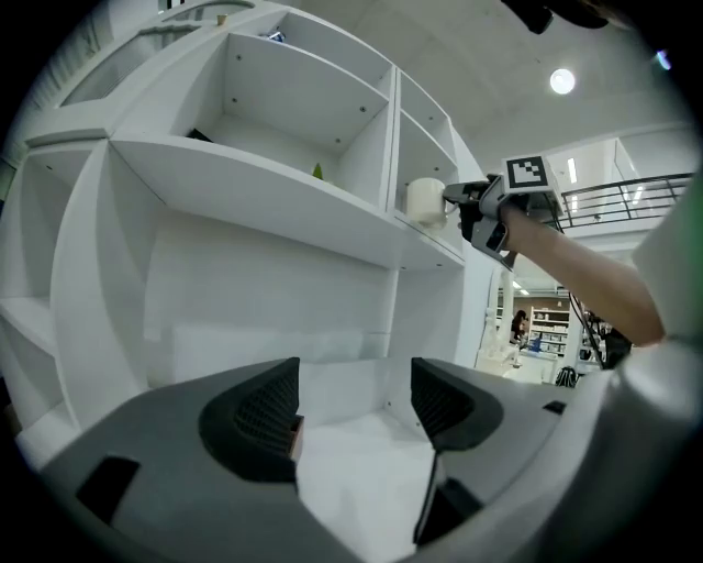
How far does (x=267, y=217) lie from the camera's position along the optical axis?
10.97 inches

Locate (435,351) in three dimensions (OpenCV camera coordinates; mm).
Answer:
(225, 194, 406)

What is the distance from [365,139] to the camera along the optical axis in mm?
324

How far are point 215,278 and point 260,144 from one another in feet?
1.207

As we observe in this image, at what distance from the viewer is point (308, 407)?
0.371 m

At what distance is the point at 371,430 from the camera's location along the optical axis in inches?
15.18

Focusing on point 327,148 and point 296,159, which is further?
point 327,148

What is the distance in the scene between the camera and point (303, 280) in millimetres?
433

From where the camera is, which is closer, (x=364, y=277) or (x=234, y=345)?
(x=234, y=345)

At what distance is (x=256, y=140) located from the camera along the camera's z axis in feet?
1.078

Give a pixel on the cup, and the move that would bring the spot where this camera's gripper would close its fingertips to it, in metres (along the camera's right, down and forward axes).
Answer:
(425, 202), offset (0.134, -0.205, 0.183)

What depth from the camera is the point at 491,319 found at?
983 millimetres

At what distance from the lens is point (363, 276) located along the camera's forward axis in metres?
0.530

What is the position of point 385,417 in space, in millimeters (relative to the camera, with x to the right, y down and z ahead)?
(106, 454, 453)

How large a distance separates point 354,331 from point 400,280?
23.5 centimetres

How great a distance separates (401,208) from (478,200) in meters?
0.419

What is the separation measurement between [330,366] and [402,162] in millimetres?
639

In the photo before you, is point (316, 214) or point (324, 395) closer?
point (316, 214)
